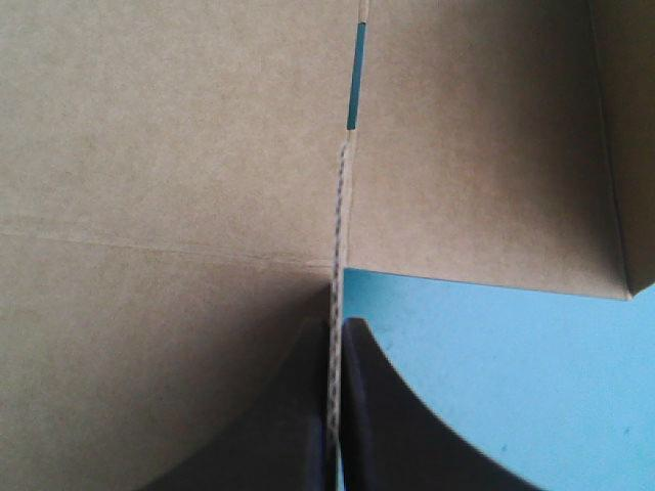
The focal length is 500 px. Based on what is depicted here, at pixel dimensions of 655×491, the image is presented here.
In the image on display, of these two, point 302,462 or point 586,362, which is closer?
point 302,462

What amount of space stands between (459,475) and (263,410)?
32 millimetres

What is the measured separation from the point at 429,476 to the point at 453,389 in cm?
24.3

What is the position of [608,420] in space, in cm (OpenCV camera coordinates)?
(17.3, 12.3, 31.4)

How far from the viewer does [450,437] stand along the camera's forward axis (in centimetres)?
7.1

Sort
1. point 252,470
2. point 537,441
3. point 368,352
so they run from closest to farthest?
point 252,470
point 368,352
point 537,441

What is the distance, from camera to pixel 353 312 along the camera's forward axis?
10.78 inches

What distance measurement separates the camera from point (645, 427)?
321 millimetres

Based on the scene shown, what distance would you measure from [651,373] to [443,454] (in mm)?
341

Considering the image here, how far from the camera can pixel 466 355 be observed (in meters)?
0.294

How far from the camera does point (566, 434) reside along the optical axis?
0.303m

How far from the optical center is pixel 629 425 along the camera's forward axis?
31.8 centimetres

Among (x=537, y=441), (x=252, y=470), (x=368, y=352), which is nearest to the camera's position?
(x=252, y=470)

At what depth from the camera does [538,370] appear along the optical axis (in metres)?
0.308

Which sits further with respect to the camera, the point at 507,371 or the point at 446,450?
the point at 507,371

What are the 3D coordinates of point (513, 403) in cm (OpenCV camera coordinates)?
(10.9, 10.6, 29.7)

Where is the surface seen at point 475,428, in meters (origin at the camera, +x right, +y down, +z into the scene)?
(0.084, 0.116, 0.286)

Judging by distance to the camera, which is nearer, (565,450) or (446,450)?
(446,450)

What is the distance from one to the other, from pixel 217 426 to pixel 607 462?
24.0cm

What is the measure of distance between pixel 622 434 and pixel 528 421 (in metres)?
0.068

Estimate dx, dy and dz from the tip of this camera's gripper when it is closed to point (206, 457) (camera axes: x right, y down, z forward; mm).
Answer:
(-17, -1, -55)

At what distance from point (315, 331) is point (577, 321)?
277 mm

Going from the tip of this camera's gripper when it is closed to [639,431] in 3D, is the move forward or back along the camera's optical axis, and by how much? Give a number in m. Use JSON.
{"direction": "forward", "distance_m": 0.196}

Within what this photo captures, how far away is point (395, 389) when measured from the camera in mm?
88

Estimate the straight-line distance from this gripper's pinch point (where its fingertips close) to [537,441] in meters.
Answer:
0.233

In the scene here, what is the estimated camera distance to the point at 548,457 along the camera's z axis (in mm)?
296
